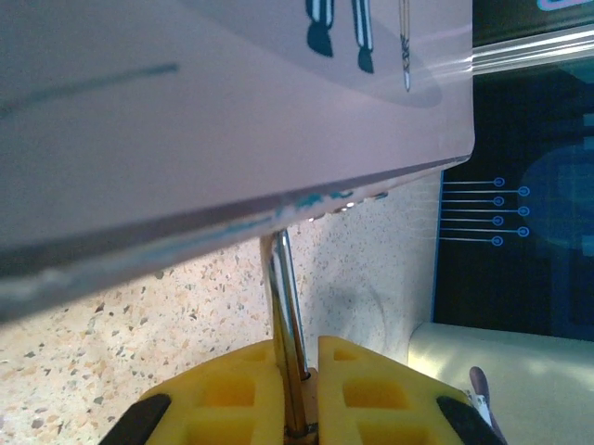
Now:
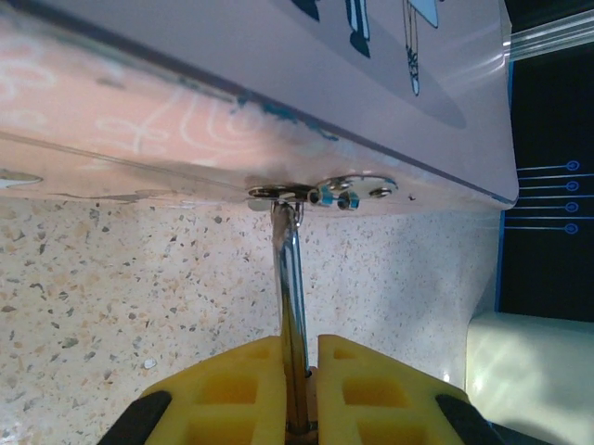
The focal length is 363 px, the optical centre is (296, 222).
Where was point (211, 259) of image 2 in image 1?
[149, 325]
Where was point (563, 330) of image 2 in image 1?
[495, 343]
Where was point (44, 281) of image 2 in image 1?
out of view
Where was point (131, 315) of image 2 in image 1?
[35, 423]
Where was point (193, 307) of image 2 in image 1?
[125, 389]
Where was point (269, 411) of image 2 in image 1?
on the gripper
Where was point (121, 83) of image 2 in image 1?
moved
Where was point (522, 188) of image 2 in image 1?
[456, 201]
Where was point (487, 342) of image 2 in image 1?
[429, 355]
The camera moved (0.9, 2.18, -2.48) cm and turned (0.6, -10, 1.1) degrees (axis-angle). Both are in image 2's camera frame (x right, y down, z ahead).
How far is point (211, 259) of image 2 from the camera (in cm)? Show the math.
Match in image 1: (149, 325)
Lens distortion: small
With the camera's turn undone = (149, 325) rotated by (-0.6, 10, -1.1) degrees = (220, 326)
Disparity in y = 326 - 259 = 67 px
Pixels from centre = 326 - 222 = 104 px
Depth = (focal length * move down - pixels from centre * move ahead) / disparity = (363 * 2.18 - 104 * (-2.48)) / 67 = (791.34 - (-257.92)) / 67 = 1049.26 / 67 = 15.7 cm
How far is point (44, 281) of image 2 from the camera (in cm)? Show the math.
Match in image 1: out of view, so can't triangulate
Depth by eye ≈ 10.9 cm
